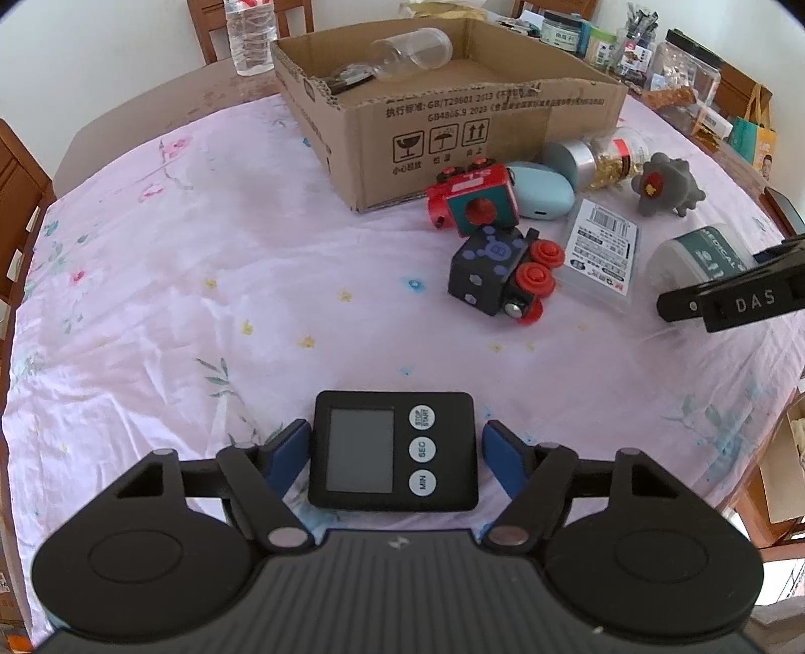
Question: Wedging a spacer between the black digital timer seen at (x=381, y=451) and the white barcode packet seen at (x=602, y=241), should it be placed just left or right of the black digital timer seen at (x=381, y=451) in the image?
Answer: right

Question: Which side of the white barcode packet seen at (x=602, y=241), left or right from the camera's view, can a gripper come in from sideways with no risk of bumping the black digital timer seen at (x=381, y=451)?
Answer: right

